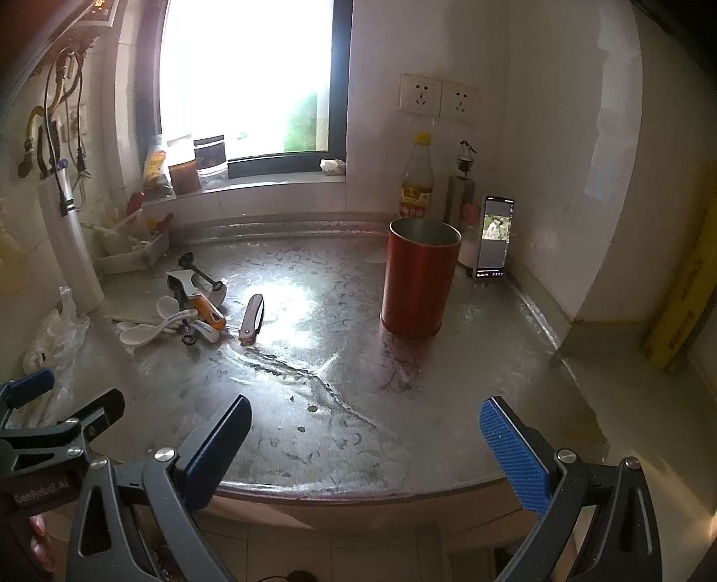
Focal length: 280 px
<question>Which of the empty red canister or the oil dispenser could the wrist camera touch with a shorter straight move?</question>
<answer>the empty red canister</answer>
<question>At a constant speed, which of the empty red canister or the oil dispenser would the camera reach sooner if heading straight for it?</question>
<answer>the empty red canister</answer>
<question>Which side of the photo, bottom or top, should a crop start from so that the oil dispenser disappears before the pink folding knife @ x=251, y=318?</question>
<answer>top</answer>
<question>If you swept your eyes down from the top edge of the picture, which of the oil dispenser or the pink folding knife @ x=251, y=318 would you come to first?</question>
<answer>the oil dispenser</answer>
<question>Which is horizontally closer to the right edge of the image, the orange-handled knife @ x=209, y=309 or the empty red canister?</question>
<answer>the empty red canister</answer>
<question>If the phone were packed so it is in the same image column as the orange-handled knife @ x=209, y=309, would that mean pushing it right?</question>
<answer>no</answer>
